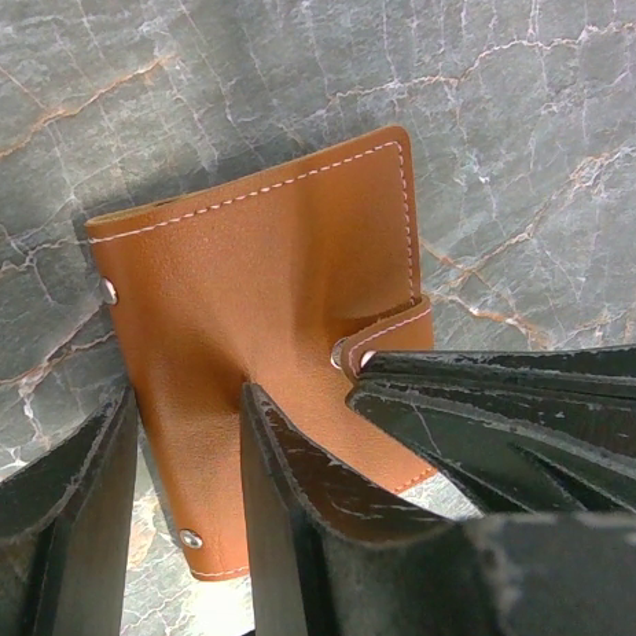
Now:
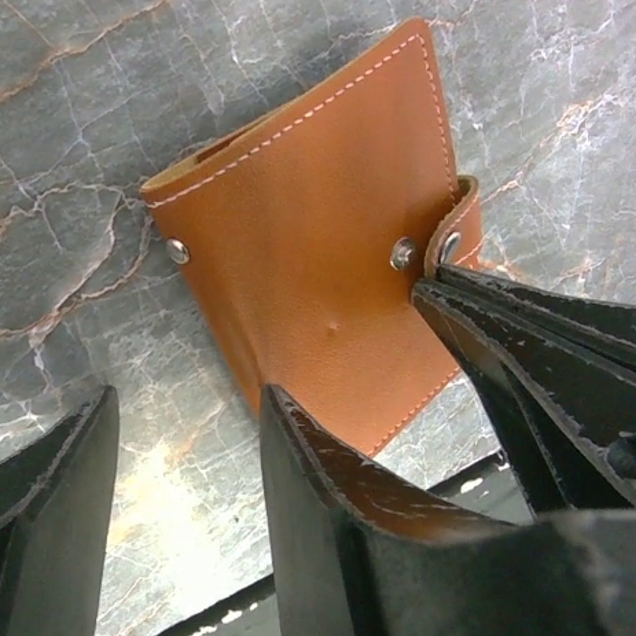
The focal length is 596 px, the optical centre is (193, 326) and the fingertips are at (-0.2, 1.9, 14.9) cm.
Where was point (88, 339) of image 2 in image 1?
[78, 390]
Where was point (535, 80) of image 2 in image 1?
[545, 133]
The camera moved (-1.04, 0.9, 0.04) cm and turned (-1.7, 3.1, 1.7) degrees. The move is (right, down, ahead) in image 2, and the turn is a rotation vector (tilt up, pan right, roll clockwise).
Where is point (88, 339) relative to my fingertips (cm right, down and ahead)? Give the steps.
Match in image 1: (78, 390)
Lens distortion: small
Corrected for the turn = (78, 390) rotated by (1.7, -3.1, -1.7) degrees = (46, 377)
Parallax in x = 46 − 88 = -42 px
Pixels from centre = 46 − 193 = -147 px
Depth = (focal length × move right − pixels from centre × move ahead) / parallax = (596 × (-1.04) − (-147) × 0.04) / (-42) = (-619.84 − (-5.88)) / (-42) = -613.96 / (-42) = 14.6 cm
Right of the camera = (x − centre x) × depth / focal length = (88 − 193) × 14.6 / 596 = -2.6 cm
Down from the camera = (y − centre y) × depth / focal length = (339 − 326) × 14.6 / 596 = 0.3 cm
Offset = (right, down, depth) − fingertips = (-2.6, 0.3, 14.6) − (-0.2, 1.9, 14.9) = (-2.4, -1.6, -0.3) cm
Is that point where the fingertips would close? maybe
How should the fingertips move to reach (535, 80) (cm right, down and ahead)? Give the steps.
Match in image 1: (545, 133)
Lens distortion: small
Corrected for the turn = (545, 133) rotated by (1.7, -3.1, -1.7) degrees = (500, 110)
Parallax in x = 500 − 535 = -35 px
Pixels from centre = 500 − 193 = 307 px
Depth = (focal length × move right − pixels from centre × move ahead) / parallax = (596 × (-1.04) − 307 × 0.04) / (-35) = (-619.84 − 12.28) / (-35) = -632.12 / (-35) = 18.1 cm
Right of the camera ≈ 10.5 cm
Down from the camera ≈ -7.6 cm
Offset = (right, down, depth) − fingertips = (10.5, -7.6, 18.1) − (-0.2, 1.9, 14.9) = (10.7, -9.5, 3.2) cm
Is that point where the fingertips would close? no
